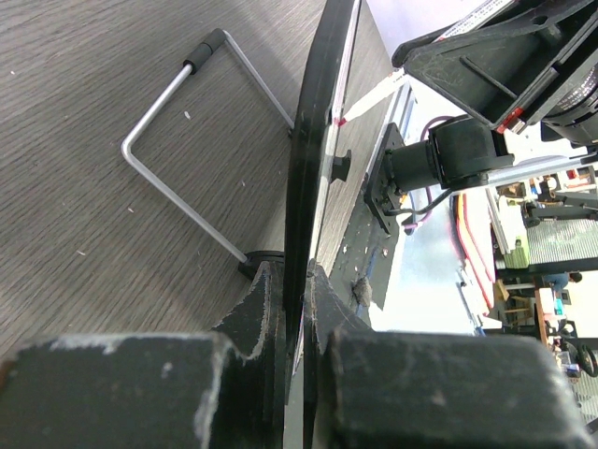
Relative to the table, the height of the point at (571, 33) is 21 cm.
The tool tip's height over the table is 9 cm.
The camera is 18 cm above the table.
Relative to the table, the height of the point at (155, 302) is 0 cm.
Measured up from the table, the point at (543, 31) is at 20 cm.
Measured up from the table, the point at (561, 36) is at 21 cm.
